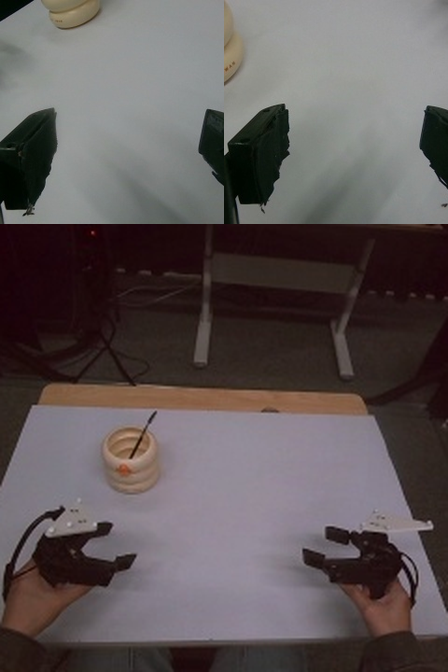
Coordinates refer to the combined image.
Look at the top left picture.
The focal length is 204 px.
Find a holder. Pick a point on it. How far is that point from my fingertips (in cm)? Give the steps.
Where the fingertips would meet: pixel (123, 123), depth ≈ 11.2 cm
Holder: pixel (71, 10), depth ≈ 35.7 cm
Ahead = object depth - fingertip depth = 35.7 - 11.2 = 24.5 cm
Right of the fingertips ≈ -7.3 cm
Down from the fingertips ≈ -18.5 cm
Straight-line distance = √(ahead² + right² + down²) = √(24.5² + (-7.3)² + (-18.5)²) = 31.6 cm
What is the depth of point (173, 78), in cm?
23.0
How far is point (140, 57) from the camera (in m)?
0.27
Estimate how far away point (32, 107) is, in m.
0.27
